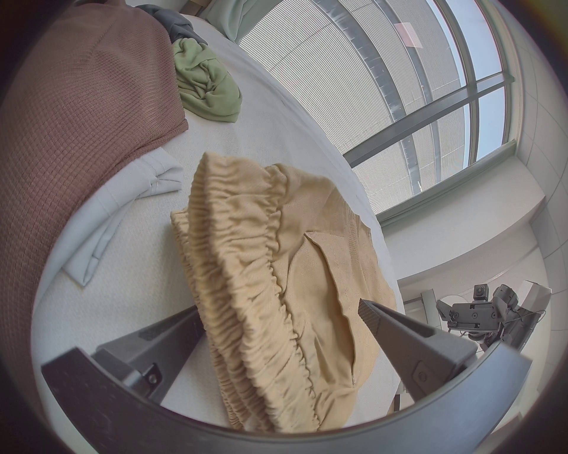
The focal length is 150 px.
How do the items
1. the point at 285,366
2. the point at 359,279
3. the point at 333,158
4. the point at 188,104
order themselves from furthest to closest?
the point at 333,158
the point at 359,279
the point at 188,104
the point at 285,366

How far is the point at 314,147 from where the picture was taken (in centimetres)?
40.2

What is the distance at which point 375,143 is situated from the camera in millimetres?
1148

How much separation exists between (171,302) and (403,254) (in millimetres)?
2214

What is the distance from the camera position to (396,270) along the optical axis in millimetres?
1598

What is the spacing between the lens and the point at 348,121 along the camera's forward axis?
1.069 m

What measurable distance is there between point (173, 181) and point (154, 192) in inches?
0.60

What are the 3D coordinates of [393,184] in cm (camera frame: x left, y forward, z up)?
(-125.6, 149.8, 48.9)

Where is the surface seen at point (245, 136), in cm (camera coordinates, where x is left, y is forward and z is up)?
(4.6, 16.5, 10.8)

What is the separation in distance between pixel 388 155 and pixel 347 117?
1.856 feet

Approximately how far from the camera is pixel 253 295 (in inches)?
1.76

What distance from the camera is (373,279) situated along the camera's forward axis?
0.262 metres

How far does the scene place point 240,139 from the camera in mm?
156

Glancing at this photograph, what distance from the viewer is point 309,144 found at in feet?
1.218

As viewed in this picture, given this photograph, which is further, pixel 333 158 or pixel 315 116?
pixel 315 116

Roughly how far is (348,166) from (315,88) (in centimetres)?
64.2

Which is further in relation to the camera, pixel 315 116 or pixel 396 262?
pixel 396 262

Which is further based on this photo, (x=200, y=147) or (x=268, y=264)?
(x=200, y=147)

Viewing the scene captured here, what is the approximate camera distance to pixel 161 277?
0.206 feet

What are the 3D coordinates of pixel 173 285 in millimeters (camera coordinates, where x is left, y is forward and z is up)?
(57, 66, -30)

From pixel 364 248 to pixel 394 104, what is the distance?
4.763 feet

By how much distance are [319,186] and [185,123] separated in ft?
0.380

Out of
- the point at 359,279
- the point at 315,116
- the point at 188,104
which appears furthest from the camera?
the point at 315,116
